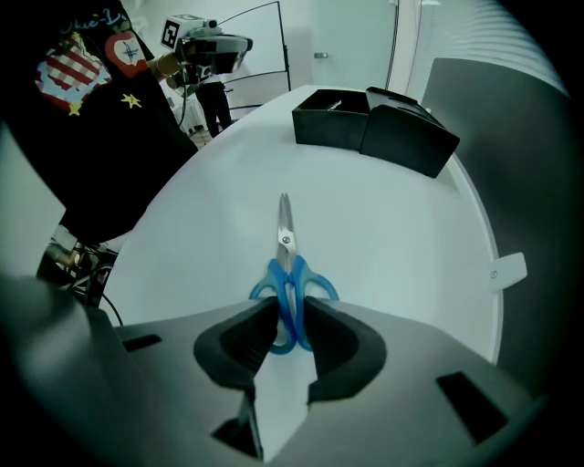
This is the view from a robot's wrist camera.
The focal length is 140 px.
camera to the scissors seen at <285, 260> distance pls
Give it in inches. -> It's about 4.8 in away.
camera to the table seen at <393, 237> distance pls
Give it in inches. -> It's about 4.9 in away.
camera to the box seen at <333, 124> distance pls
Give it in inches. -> It's about 6.7 in away.
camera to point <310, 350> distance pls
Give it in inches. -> It's about 3.3 in away.
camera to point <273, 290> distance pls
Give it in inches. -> It's about 4.8 in away.
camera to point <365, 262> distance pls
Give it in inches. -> It's about 4.6 in away.
